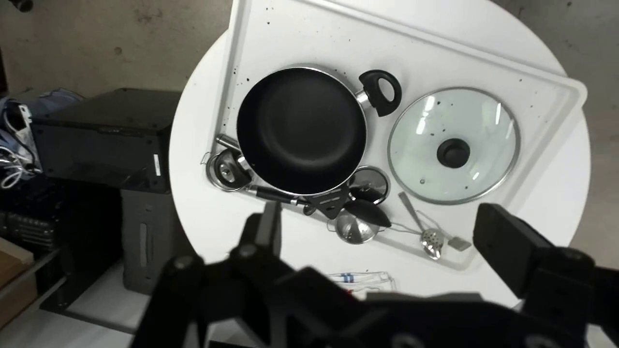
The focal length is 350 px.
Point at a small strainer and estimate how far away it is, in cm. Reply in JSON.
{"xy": [357, 230], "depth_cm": 81.9}
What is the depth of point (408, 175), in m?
0.77
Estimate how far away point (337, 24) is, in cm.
66.6
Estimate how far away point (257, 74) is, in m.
0.74
